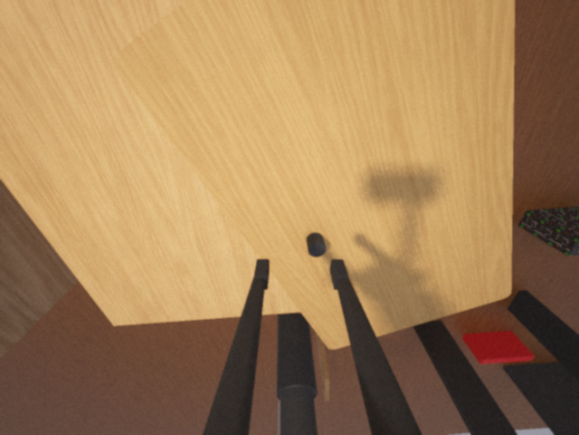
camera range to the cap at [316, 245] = 0.280 meters
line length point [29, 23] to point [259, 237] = 0.277 meters
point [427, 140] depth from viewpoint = 0.242 meters
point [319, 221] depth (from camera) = 0.290 meters
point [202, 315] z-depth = 0.379 meters
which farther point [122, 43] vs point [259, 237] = point [259, 237]
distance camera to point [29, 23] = 0.184 meters
